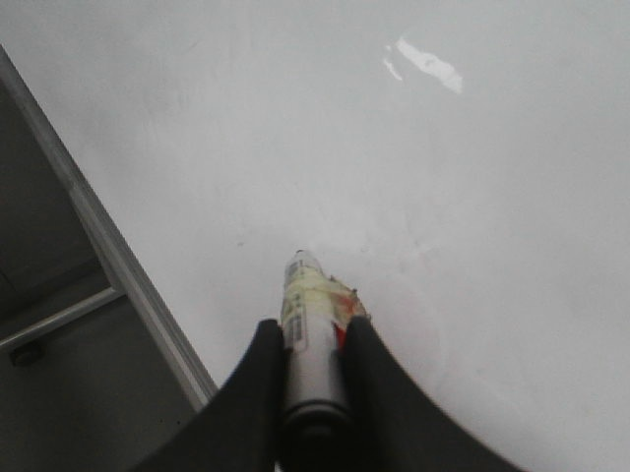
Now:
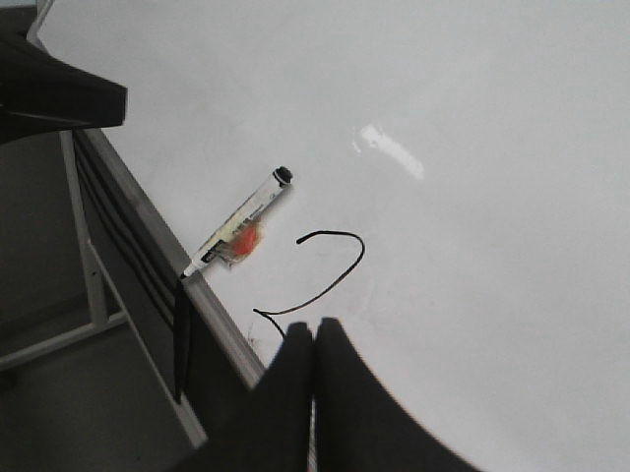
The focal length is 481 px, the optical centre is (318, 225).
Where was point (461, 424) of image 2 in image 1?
out of view
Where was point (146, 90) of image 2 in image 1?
[63, 12]
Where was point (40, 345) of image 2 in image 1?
[62, 315]
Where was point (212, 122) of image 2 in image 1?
[150, 52]
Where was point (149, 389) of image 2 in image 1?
hidden
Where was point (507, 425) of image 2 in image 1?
out of view
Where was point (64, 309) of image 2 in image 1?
[79, 276]
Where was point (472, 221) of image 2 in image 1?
out of view
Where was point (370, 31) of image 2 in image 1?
out of view
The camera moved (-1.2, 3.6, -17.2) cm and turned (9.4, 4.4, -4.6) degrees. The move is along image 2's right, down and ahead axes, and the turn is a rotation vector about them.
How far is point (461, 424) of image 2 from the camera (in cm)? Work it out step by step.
Match in image 1: out of view, so can't triangulate
Estimated depth ≈ 29.5 cm
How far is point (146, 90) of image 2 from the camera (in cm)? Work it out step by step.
Match in image 1: (63, 12)
Lens distortion: small
Corrected for the turn = (63, 12) rotated by (-9.4, -4.4, 4.6) degrees = (46, 74)
Disparity in x = 46 − 146 = -100 px
Pixels from centre = 46 − 318 = -272 px
Depth = (focal length × move right − pixels from centre × move ahead) / disparity = (481 × (-1.2) − (-272) × (-17.2)) / (-100) = (-577.2 − 4678.4) / (-100) = -5255.6 / (-100) = 52.6 cm
